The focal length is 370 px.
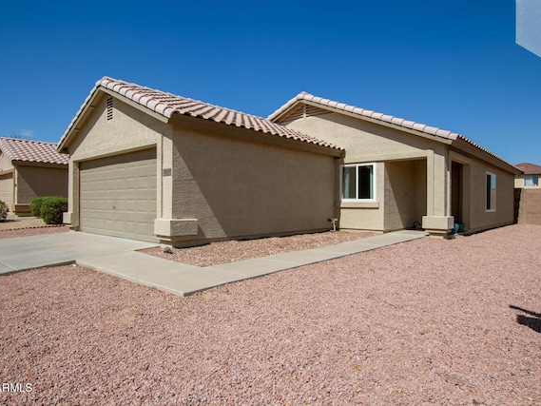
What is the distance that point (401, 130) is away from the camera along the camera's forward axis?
12.5 meters

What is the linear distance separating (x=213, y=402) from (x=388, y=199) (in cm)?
1169

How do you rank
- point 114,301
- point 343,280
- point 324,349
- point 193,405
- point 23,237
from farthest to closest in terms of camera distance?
point 23,237 → point 343,280 → point 114,301 → point 324,349 → point 193,405

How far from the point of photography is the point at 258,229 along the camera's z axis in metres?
11.2

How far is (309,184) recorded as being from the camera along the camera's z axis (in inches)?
518

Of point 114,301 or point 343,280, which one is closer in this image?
point 114,301

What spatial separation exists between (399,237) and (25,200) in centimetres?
1983

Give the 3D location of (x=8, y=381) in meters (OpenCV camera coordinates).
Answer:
(-2.20, 1.50, 3.07)

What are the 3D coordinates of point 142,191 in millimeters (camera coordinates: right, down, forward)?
(-3662, -327, 10446)

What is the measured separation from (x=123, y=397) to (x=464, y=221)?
1413 cm

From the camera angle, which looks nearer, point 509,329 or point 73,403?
point 73,403

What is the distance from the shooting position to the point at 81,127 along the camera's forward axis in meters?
13.1

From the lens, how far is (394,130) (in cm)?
1292

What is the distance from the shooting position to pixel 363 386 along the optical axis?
298cm

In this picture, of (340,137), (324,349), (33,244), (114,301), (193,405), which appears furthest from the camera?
(340,137)

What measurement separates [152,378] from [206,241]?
6.71m

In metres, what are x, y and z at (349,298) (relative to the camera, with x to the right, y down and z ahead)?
(1.15, 1.38, 5.34)

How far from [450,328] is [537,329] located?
1028 mm

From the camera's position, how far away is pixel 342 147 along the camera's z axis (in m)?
14.3

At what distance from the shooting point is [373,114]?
13045 millimetres

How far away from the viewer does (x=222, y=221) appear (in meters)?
10.1

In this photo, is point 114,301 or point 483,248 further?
point 483,248

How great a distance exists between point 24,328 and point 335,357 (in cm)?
351
